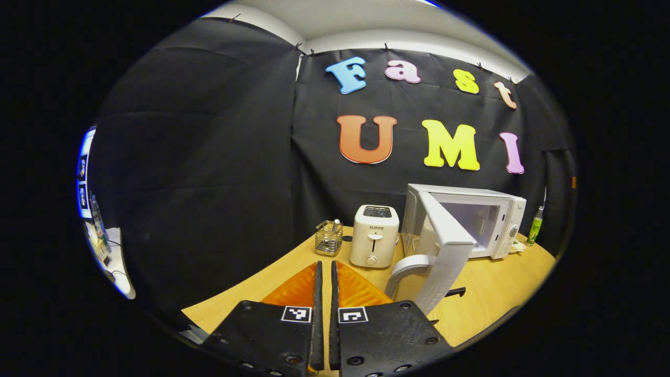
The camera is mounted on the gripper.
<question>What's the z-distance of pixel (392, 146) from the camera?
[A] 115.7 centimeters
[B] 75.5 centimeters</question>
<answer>[B] 75.5 centimeters</answer>
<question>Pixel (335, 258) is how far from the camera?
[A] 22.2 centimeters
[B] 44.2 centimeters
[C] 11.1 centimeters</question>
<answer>[B] 44.2 centimeters</answer>
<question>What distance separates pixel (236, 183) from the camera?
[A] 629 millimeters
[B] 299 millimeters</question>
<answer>[A] 629 millimeters</answer>
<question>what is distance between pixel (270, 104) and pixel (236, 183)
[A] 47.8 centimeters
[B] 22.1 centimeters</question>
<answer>[A] 47.8 centimeters</answer>
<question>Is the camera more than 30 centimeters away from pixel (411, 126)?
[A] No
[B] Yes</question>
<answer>[B] Yes</answer>
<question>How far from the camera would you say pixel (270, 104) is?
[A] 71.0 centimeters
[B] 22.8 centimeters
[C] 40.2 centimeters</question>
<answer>[A] 71.0 centimeters</answer>
